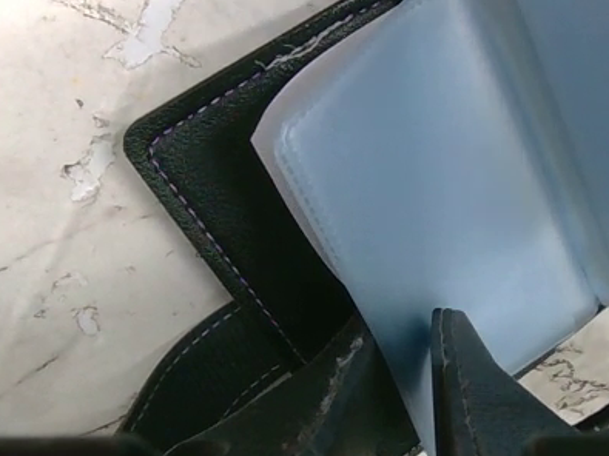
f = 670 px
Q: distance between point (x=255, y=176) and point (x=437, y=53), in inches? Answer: approx. 1.7 inches
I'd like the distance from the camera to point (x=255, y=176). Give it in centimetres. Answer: approx. 13.4 centimetres
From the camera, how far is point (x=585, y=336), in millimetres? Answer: approx. 175 millimetres
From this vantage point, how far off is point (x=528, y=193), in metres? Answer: approx. 0.146 metres
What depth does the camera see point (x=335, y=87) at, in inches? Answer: approx. 4.9 inches
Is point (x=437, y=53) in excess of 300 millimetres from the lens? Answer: no
